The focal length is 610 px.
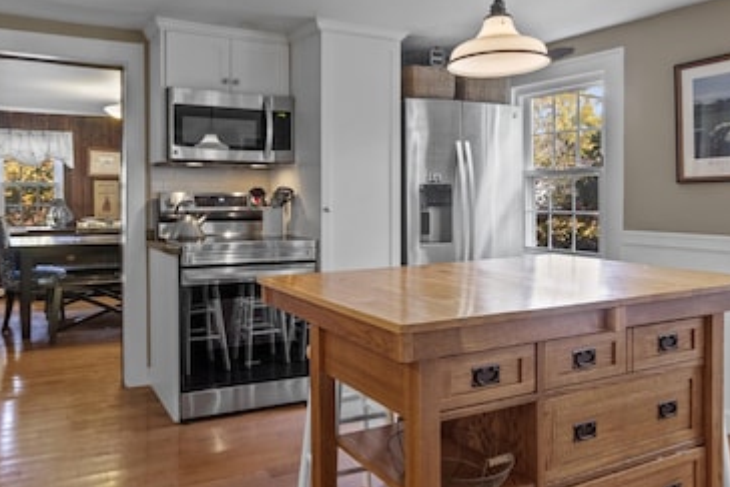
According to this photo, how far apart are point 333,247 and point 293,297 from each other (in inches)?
69.8

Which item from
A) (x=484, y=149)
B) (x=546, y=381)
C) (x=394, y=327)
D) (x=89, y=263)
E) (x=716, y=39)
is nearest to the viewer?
(x=394, y=327)

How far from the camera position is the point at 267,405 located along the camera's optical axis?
3.43 metres

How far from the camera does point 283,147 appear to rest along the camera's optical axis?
3773mm

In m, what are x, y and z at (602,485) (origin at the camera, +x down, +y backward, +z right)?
(0.69, -1.88, 0.67)

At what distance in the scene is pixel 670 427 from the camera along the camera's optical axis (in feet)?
6.73

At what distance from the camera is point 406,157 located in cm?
392

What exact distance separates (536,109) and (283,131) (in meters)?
1.83

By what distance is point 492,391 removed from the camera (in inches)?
65.4

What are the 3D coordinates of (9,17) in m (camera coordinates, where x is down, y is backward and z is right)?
(-1.29, -3.25, -2.03)

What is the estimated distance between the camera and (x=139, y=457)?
2.75 m

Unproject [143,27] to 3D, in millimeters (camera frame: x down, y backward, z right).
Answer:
(-1325, -3562, -1358)

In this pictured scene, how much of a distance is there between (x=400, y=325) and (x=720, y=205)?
8.57 feet

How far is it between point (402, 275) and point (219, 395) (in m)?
1.57

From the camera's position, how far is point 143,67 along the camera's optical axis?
12.1ft

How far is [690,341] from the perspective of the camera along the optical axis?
2075 millimetres

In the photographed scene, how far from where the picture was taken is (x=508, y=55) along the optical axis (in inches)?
86.3

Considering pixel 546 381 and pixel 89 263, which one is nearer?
pixel 546 381

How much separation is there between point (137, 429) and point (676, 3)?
141 inches

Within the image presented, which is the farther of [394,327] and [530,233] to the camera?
[530,233]

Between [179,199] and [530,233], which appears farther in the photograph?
[530,233]

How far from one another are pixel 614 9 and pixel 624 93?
1.76 feet

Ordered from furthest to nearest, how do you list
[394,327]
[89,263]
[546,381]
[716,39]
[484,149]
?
1. [89,263]
2. [484,149]
3. [716,39]
4. [546,381]
5. [394,327]
